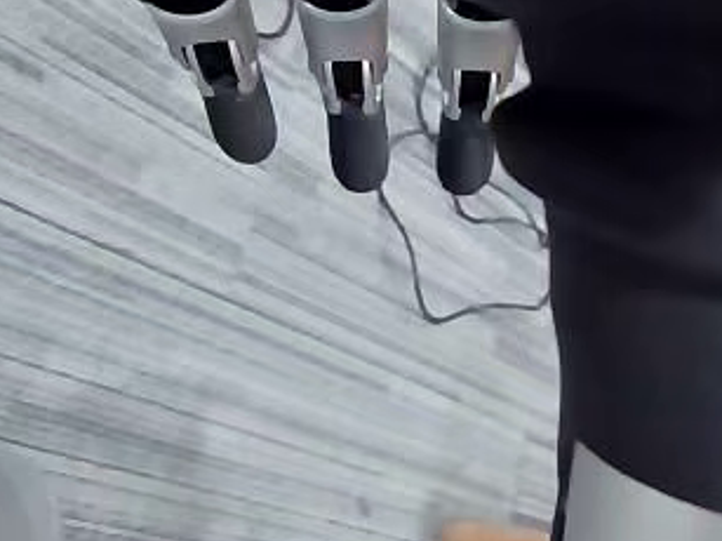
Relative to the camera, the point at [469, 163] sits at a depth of 18 cm.
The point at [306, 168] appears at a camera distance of 75 cm.
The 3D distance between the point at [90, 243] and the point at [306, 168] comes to 22 cm.
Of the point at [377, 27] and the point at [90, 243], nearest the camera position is the point at [377, 27].
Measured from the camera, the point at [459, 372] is 81 cm away.
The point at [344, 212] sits 76 cm from the camera.
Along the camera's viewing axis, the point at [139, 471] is 62 cm out.
